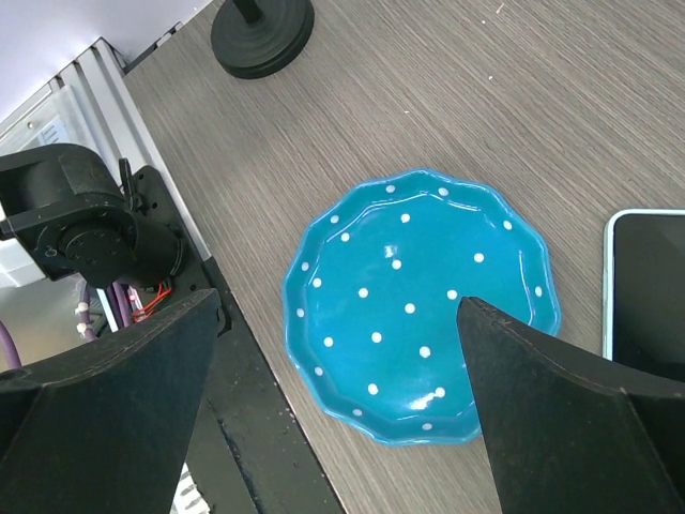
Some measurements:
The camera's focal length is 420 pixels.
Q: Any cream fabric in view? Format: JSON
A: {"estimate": false}
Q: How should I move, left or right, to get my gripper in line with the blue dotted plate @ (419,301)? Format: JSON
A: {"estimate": "right"}
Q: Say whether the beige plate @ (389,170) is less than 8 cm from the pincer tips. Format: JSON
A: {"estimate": null}
